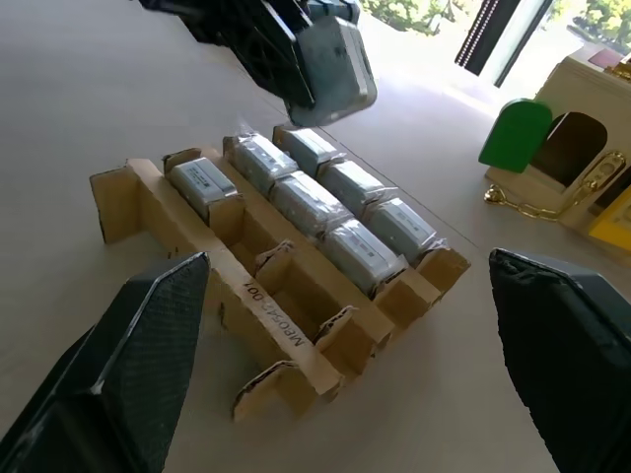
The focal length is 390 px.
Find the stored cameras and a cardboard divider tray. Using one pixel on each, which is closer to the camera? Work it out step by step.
Stored cameras: at (295, 201), depth ≈ 24.9 cm
Cardboard divider tray: at (285, 324), depth ≈ 19.6 cm
Comparison: 19.6 < 24.9
Closer to the camera: cardboard divider tray
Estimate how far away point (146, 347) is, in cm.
6.7
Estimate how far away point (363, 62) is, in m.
0.19
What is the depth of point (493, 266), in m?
0.10
